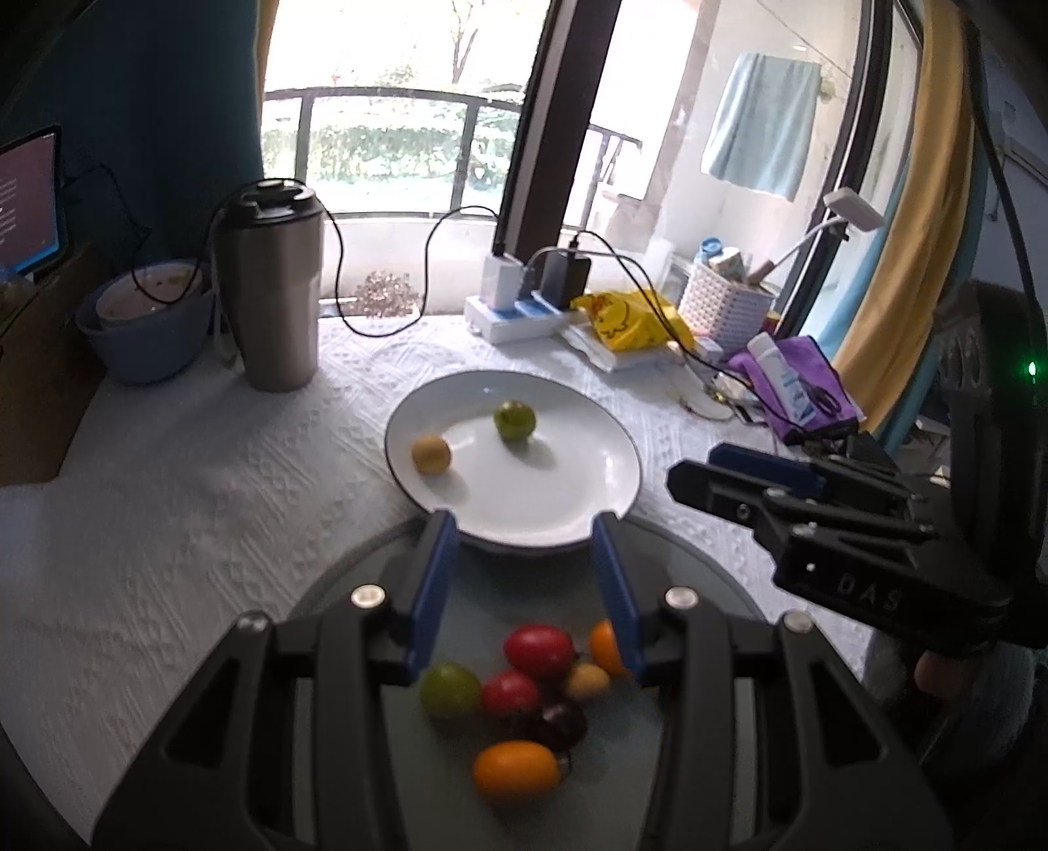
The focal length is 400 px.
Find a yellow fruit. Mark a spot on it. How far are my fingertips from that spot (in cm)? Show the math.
Where the fingertips would meet: at (519, 526), depth ~ 13.1 cm
Yellow fruit: at (431, 453), depth ~ 25.4 cm
Ahead = object depth - fingertip depth = 25.4 - 13.1 = 12.3 cm
Right of the fingertips ~ -5.7 cm
Down from the fingertips ~ -1.4 cm
Straight-line distance = sqrt(ahead**2 + right**2 + down**2) = sqrt(12.3**2 + (-5.7)**2 + (-1.4)**2) = 13.6 cm
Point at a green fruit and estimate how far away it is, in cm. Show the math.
Location: (515, 419)
Opposite edges: (509, 400), (522, 444)
Span in the image = sqrt((522 - 509)**2 + (444 - 400)**2) = 46 px
Actual span ~ 3.5 cm
Distance from the camera = focal length * actual span / span in the image = 400 * 3.5 / 46 = 30.4 cm
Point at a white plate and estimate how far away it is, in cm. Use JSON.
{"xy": [577, 485], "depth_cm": 28.3}
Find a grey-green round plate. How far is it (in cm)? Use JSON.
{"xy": [341, 577], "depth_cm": 19.9}
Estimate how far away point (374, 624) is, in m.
0.07
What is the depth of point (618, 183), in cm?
188.8
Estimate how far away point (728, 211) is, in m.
1.74
